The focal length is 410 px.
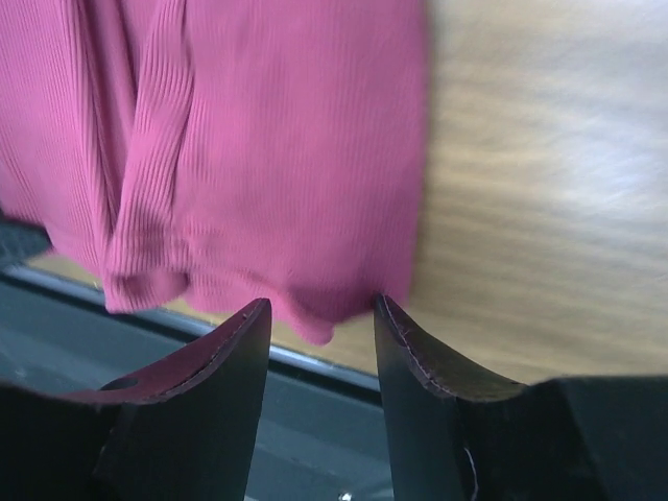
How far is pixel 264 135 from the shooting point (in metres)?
0.143

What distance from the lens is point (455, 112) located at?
12.6 centimetres

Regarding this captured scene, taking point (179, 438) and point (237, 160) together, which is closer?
point (179, 438)

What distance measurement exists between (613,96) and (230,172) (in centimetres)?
12.3

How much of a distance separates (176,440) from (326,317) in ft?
0.359

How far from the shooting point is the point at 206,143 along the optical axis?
5.96 inches

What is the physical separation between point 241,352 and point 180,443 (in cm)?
4.0

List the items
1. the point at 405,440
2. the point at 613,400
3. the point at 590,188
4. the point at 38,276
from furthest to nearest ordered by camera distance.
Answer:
the point at 38,276, the point at 590,188, the point at 405,440, the point at 613,400

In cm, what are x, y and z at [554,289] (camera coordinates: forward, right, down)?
(14.3, 7.6, 1.3)

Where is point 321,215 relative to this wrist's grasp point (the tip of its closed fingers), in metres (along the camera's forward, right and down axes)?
(0.000, 0.000, -0.033)

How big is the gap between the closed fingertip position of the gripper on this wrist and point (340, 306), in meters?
0.020

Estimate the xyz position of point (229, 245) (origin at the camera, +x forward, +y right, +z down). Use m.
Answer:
(0.170, -0.044, -0.003)

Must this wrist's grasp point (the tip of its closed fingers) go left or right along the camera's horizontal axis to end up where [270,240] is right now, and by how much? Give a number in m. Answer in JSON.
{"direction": "left", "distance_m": 0.020}

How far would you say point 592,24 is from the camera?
10.5cm

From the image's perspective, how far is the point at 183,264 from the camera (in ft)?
0.591

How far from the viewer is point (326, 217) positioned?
149 millimetres

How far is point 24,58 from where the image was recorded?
155 millimetres

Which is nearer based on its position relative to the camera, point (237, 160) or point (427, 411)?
point (427, 411)

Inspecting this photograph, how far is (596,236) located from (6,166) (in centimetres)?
24.2

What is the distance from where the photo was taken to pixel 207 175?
0.157m

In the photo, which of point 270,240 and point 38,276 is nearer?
point 270,240

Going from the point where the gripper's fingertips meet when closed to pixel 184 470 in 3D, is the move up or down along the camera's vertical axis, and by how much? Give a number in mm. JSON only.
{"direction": "down", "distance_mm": 17}

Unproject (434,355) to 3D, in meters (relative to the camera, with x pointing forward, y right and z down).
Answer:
(0.090, 0.022, 0.022)

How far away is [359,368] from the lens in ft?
0.628

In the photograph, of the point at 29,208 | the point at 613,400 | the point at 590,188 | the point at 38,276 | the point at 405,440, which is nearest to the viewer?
the point at 613,400

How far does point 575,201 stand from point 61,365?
30.7 cm

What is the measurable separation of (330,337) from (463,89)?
11.0 cm
